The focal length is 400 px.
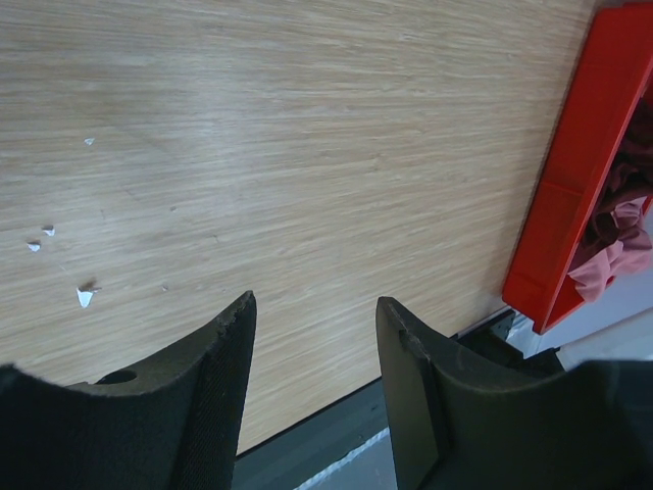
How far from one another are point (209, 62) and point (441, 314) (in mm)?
427

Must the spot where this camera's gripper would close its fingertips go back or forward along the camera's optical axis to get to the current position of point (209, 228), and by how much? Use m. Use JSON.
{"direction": "forward", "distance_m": 0.119}

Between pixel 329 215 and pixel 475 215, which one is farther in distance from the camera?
pixel 475 215

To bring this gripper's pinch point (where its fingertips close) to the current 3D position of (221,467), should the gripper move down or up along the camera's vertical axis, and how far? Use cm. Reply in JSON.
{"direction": "down", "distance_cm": 3.3}

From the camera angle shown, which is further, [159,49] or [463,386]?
[159,49]

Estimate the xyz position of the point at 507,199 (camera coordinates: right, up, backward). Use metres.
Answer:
(0.232, 0.062, -0.515)

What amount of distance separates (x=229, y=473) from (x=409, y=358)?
0.056m

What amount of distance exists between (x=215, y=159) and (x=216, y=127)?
2.0 centimetres

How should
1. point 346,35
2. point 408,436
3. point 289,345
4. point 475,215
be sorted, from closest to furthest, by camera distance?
1. point 408,436
2. point 346,35
3. point 289,345
4. point 475,215

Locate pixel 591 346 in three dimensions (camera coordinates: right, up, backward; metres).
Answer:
(0.339, -0.128, -0.509)

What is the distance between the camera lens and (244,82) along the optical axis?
0.791 feet

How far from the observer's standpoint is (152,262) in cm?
25.3

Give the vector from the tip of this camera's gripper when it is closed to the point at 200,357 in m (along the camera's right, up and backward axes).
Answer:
(-0.023, -0.005, 0.066)

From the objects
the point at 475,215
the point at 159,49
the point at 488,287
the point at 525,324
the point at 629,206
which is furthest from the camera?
the point at 525,324

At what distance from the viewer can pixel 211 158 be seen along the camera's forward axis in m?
0.248

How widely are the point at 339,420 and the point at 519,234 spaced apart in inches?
14.33

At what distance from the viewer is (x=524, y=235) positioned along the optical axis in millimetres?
577

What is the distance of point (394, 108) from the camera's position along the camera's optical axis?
1.068 ft

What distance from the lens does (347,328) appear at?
1.358ft

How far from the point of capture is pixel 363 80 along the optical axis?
0.295m

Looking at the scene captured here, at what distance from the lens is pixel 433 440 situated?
0.244ft

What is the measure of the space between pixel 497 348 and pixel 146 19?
598mm

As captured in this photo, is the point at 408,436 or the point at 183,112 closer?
the point at 408,436

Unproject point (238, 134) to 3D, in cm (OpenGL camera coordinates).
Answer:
(-5.6, 7.1, -25.3)

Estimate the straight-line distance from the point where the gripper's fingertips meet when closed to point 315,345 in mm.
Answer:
257

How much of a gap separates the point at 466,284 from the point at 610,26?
1.110 feet

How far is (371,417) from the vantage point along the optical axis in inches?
20.67
